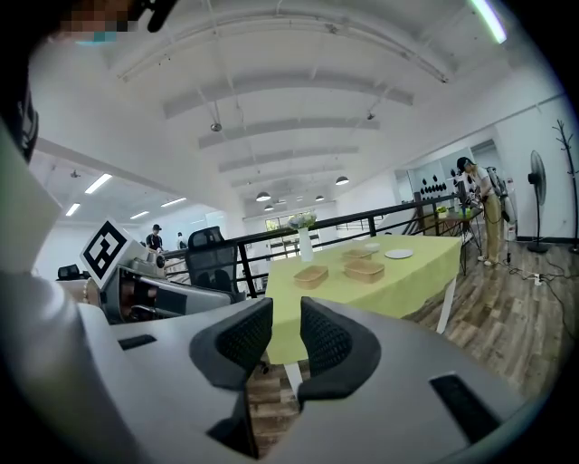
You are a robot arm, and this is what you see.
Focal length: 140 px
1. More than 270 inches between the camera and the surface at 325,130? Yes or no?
No.
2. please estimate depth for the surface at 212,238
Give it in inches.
42.0 inches.
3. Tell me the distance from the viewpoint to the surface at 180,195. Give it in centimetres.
252.1 centimetres.
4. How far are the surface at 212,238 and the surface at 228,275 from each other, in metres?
0.334 metres.
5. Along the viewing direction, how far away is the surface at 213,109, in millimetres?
1782 millimetres.
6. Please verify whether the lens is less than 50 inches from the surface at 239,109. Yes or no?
No.
